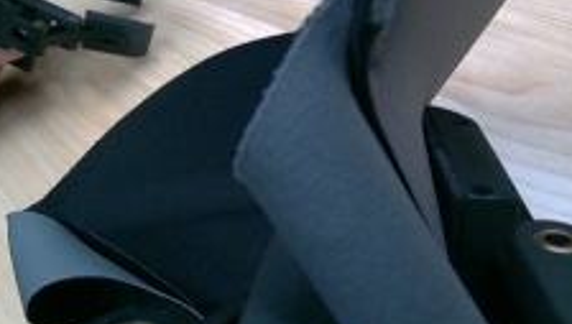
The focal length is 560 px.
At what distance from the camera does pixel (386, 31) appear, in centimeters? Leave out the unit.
6.5
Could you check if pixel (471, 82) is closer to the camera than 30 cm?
Yes
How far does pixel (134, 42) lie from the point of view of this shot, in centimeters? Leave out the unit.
36.6
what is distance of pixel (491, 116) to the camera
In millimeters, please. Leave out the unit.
241
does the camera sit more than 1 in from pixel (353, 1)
Yes
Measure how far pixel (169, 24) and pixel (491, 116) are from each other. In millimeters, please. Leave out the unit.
243
